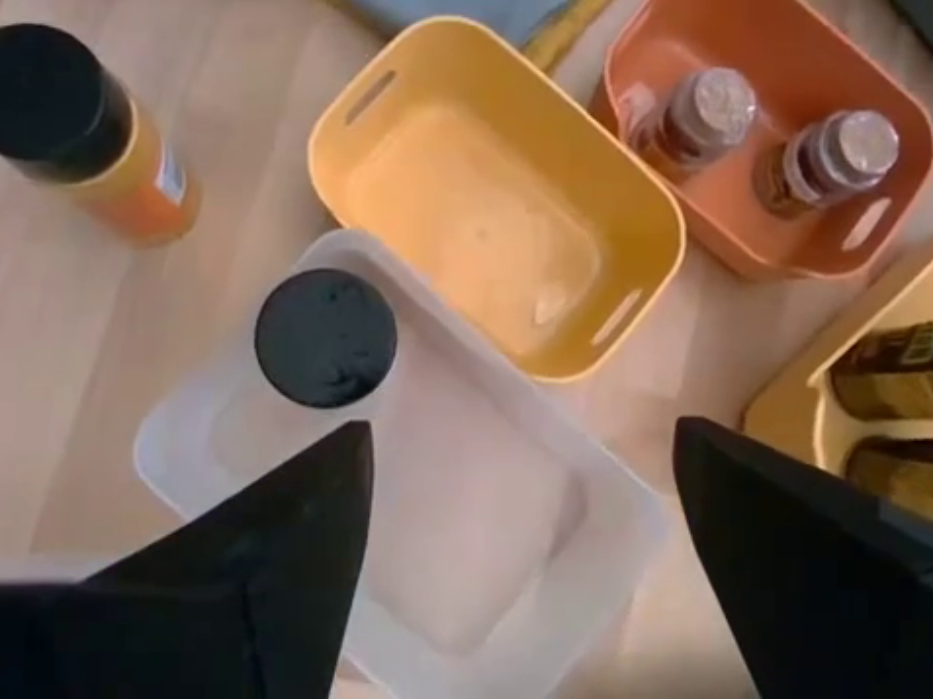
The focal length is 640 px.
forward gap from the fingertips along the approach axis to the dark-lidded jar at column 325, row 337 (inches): 4
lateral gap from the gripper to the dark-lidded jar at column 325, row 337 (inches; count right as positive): -2
